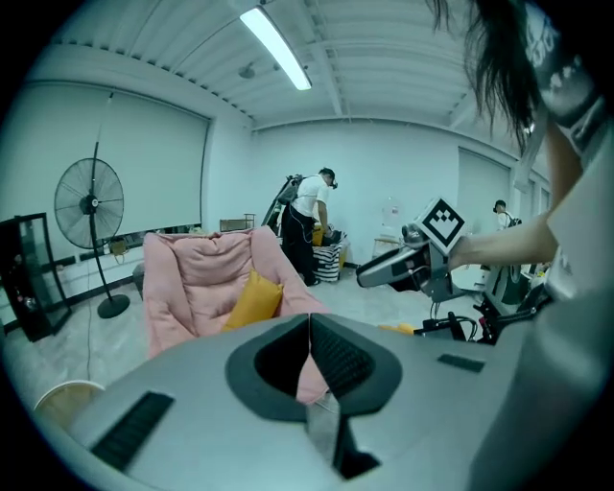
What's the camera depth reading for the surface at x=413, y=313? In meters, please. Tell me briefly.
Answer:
It's roughly 1.33 m from the lens.
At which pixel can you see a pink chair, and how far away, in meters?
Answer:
x=197, y=272, 0.53 m
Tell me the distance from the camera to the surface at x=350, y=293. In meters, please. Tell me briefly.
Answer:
The surface at x=350, y=293 sits about 1.74 m away.
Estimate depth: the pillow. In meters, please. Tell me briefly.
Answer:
Looks like 0.54 m.
